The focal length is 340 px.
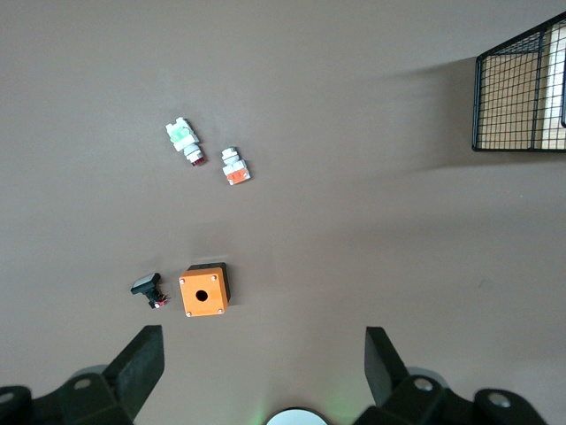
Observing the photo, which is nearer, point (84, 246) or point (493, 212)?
point (493, 212)

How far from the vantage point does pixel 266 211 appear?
2.094 ft

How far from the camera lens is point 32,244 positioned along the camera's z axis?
0.668m

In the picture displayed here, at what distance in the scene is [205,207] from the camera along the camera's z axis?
64.2cm

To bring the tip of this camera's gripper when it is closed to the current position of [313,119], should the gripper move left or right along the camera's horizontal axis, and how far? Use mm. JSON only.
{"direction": "right", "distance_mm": 59}

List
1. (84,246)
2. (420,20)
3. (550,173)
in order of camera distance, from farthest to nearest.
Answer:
(84,246) > (550,173) > (420,20)

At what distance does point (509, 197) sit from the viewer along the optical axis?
61.6 centimetres

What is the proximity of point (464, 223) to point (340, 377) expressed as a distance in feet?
1.292

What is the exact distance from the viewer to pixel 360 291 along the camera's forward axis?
66.4 centimetres

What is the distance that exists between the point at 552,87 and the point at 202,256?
59.4 cm

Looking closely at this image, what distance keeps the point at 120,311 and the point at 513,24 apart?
882 millimetres

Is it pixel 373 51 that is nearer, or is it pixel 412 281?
pixel 373 51

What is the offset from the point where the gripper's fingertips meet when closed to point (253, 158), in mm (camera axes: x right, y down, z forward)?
(-48, -166, 456)

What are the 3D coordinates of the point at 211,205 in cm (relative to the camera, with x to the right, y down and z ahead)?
(-13.8, -2.0, 64.0)

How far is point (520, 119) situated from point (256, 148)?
1.349 feet

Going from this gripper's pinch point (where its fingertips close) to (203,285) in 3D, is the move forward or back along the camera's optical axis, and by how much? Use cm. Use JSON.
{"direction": "forward", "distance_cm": 44.3}

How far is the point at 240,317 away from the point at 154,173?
0.323m

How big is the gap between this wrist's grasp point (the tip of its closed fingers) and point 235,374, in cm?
61.7

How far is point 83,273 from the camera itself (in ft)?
2.221

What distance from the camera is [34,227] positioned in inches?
25.99

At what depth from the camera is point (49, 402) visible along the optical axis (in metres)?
0.104

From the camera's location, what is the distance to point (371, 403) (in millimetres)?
714

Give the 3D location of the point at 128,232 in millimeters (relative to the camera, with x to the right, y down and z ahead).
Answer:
(-302, 31, 657)

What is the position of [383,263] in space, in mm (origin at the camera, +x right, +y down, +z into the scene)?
(185, 89, 650)

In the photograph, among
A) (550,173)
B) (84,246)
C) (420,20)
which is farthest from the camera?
(84,246)

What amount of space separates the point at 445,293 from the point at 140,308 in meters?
0.604
